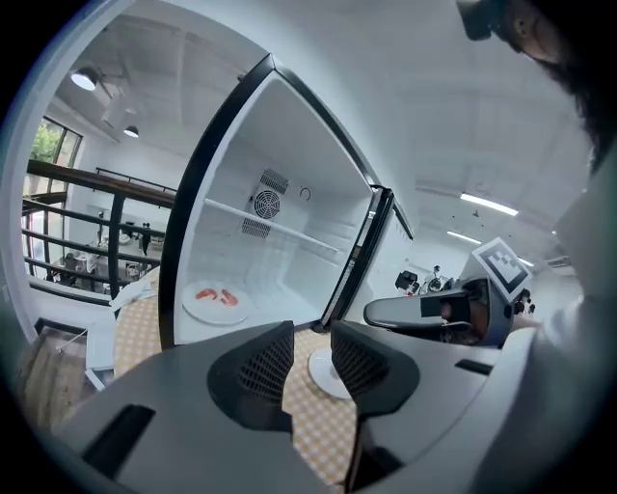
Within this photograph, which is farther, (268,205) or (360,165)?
(268,205)

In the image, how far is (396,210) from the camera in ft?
1.411

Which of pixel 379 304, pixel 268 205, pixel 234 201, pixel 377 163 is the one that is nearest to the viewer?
pixel 379 304

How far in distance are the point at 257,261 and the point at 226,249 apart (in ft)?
0.374

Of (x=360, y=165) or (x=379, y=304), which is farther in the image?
(x=360, y=165)

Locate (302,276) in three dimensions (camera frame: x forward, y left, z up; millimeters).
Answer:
(505, 28, -96)

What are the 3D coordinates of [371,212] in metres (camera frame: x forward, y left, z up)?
(0.406, -0.182, 0.108)

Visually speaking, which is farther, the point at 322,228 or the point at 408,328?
the point at 322,228

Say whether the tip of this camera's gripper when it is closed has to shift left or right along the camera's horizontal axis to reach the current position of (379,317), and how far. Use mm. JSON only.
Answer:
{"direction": "right", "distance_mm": 61}

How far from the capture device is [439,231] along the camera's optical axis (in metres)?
4.326

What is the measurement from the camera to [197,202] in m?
0.135

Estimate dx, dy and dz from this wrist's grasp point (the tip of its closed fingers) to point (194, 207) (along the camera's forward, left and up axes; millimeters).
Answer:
(25, 137, 99)

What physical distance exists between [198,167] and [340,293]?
432 mm

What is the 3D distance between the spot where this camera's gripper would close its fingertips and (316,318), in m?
0.349

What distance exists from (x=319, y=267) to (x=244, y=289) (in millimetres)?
241

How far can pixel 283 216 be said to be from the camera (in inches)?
18.26

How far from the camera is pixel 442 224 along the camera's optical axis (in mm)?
4165

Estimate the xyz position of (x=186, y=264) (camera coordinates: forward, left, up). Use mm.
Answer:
(148, 153, -20)

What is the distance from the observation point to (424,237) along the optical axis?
15.269 feet

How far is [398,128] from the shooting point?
1898 mm

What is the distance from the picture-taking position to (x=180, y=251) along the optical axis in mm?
137

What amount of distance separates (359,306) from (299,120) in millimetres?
478

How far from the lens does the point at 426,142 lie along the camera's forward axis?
2.048 m

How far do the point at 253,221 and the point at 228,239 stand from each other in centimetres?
8.8

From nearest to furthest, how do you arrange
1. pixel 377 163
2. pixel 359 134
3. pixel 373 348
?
1. pixel 373 348
2. pixel 359 134
3. pixel 377 163

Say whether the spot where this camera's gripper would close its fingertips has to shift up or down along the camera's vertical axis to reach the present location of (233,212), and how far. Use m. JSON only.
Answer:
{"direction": "up", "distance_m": 0.109}

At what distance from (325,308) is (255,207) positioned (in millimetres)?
361
